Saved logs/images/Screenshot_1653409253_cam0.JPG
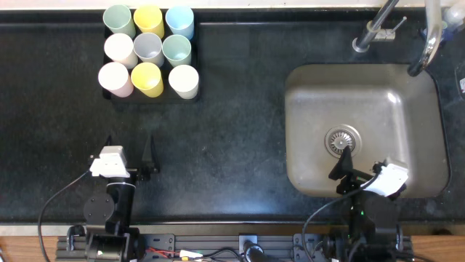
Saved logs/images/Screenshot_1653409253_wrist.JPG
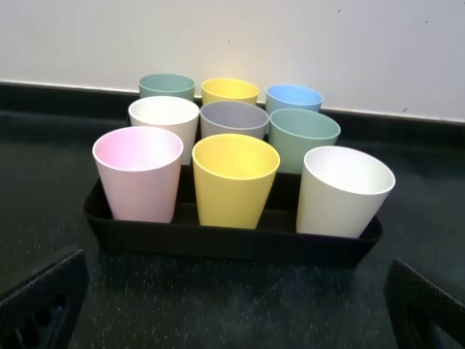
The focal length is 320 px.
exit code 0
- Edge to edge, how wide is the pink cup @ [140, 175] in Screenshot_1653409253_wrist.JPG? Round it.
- 6 centimeters.
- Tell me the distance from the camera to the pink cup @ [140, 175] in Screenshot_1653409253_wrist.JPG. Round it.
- 24 centimeters.
